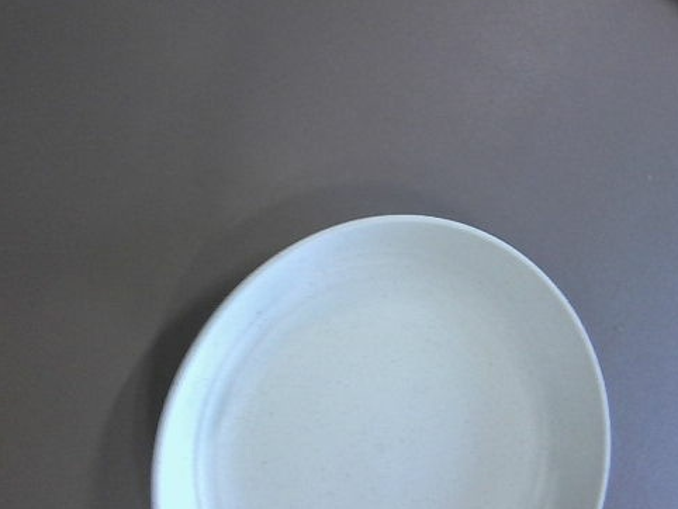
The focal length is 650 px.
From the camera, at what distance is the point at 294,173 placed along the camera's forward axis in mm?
284

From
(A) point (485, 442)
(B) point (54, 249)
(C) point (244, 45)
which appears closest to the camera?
(B) point (54, 249)

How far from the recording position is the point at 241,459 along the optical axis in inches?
10.41

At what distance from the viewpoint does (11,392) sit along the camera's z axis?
24.4cm

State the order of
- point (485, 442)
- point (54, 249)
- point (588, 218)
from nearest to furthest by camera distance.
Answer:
point (54, 249) → point (485, 442) → point (588, 218)

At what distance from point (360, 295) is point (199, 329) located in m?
0.070

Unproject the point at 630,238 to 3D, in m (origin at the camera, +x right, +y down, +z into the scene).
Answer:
(0.148, -0.008, 0.339)

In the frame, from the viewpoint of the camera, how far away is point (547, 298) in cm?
29.3

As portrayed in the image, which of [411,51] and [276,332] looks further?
[411,51]

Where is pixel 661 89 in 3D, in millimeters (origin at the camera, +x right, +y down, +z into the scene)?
(168, -86, 350)

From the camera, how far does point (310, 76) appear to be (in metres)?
0.289

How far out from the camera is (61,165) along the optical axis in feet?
0.834

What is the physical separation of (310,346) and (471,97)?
14.1cm

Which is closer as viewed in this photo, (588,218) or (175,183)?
(175,183)

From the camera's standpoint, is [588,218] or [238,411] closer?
[238,411]

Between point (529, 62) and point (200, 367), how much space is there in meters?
0.215

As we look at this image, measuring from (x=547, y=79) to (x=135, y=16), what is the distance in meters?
0.196

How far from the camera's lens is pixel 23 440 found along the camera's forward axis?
0.800 feet

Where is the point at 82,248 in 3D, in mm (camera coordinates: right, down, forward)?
(-101, -3, 255)

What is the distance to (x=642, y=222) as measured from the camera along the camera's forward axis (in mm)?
342

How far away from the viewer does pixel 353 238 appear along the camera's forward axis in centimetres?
26.5

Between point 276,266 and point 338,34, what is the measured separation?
0.114 meters

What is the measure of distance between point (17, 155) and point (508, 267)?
0.207 metres
